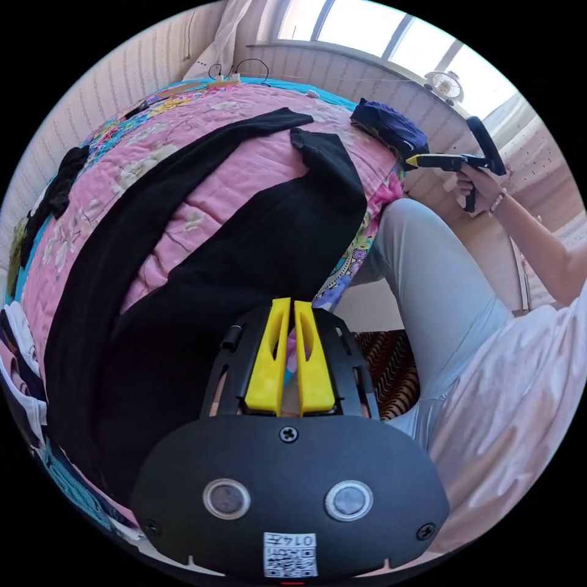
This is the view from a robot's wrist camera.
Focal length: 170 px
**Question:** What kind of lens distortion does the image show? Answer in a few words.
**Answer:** Circular fisheye distortion with black corners

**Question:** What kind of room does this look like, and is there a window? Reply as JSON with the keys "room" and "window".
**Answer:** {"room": "bedroom", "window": true}

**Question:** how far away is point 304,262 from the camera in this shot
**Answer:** 8 inches

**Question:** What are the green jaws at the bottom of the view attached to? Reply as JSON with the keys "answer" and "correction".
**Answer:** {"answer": "a black gripper body", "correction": "the jaws are yellow, not green"}

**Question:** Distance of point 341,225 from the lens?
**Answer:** 9 inches

